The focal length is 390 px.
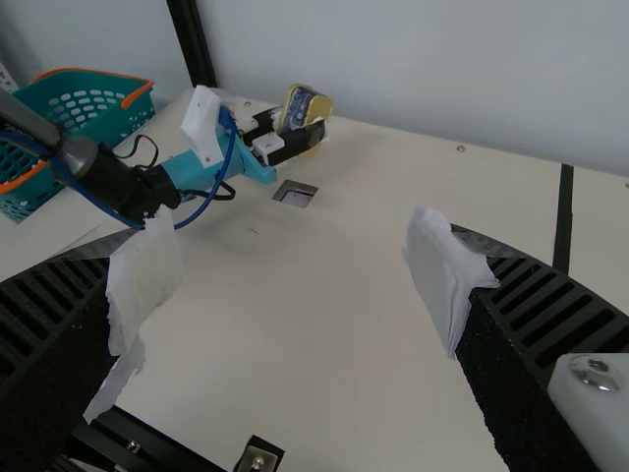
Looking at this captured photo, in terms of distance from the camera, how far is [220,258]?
558 mm

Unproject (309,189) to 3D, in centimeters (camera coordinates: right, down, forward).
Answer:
(-1.0, -7.6, 63.3)

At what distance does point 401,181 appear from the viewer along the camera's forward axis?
2.061 feet

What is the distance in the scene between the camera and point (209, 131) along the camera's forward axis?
0.466 m

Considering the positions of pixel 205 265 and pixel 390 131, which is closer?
pixel 205 265

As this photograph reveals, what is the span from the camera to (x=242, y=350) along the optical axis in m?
0.465

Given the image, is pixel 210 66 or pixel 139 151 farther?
pixel 210 66

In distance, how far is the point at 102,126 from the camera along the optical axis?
716 mm

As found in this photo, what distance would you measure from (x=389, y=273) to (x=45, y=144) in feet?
1.395

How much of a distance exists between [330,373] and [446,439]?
0.447ft

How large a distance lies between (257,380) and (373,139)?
1.531 ft

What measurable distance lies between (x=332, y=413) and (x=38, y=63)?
1.332 m

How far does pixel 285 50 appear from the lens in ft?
2.499

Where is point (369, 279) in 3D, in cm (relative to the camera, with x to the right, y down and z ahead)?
(7.2, 5.9, 51.5)

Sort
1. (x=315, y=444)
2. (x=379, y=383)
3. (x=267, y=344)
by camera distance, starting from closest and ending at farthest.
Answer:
(x=315, y=444) < (x=379, y=383) < (x=267, y=344)

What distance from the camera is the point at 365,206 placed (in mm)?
601

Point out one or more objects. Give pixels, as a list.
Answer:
- scanner window [295, 194]

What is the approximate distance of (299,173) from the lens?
2.166 feet
